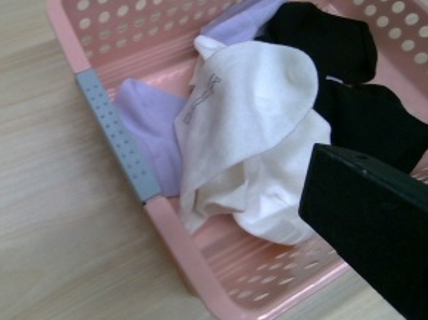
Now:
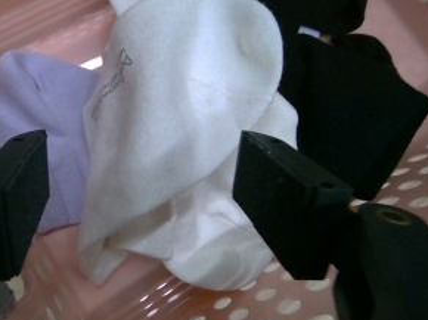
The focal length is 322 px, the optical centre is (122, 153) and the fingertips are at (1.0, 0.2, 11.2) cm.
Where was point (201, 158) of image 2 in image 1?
[267, 137]
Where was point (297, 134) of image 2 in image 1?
[331, 139]
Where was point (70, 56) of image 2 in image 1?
[164, 87]
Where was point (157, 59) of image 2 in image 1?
[238, 77]
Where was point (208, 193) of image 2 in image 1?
[266, 179]
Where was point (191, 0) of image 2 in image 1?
[255, 48]
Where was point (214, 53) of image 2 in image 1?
[270, 82]
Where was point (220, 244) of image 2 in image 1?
[277, 216]
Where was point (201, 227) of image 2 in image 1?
[262, 205]
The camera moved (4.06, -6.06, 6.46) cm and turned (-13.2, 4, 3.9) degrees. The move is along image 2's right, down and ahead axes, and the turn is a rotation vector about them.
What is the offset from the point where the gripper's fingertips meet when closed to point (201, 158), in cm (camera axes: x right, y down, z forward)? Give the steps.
In image 1: (267, 137)
Lens distortion: small
Corrected for the turn = (267, 137) rotated by (13.2, -4, -3.9) degrees = (242, 53)
Shift in y = 53 − 158 = -105 px
Pixels from centre = 53 − 153 = -100 px
Depth = (focal length × move down − pixels from centre × move ahead) / shift = (322 × (-6.06) − (-100) × 6.46) / (-105) = (-1951.32 − (-646)) / (-105) = -1305.32 / (-105) = 12.4 cm
Right of the camera = (x − centre x) × depth / focal length = (201 − 122) × 12.4 / 322 = 3.0 cm
Down from the camera = (y − centre y) × depth / focal length = (158 − 153) × 12.4 / 322 = 0.2 cm
From the fingertips = (right, down, depth) − fingertips = (3.0, 0.2, 12.4) − (1.0, 0.2, 11.2) = (2.0, 0.0, 1.2) cm
Would closing now pinch that exact spot? maybe
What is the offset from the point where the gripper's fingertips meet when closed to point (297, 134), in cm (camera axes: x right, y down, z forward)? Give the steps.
In image 1: (331, 139)
Lens distortion: small
Corrected for the turn = (331, 139) rotated by (13.2, -4, -3.9) degrees = (304, 51)
Shift in y = 51 − 134 = -83 px
Pixels from centre = 51 − 153 = -102 px
Depth = (focal length × move down − pixels from centre × move ahead) / shift = (322 × (-6.06) − (-102) × 6.46) / (-83) = (-1951.32 − (-658.92)) / (-83) = -1292.4 / (-83) = 15.6 cm
Right of the camera = (x − centre x) × depth / focal length = (297 − 122) × 15.6 / 322 = 8.5 cm
Down from the camera = (y − centre y) × depth / focal length = (134 − 153) × 15.6 / 322 = -0.9 cm
From the fingertips = (right, down, depth) − fingertips = (8.5, -0.9, 15.6) − (1.0, 0.2, 11.2) = (7.5, -1.1, 4.4) cm
Would closing now pinch that exact spot? no
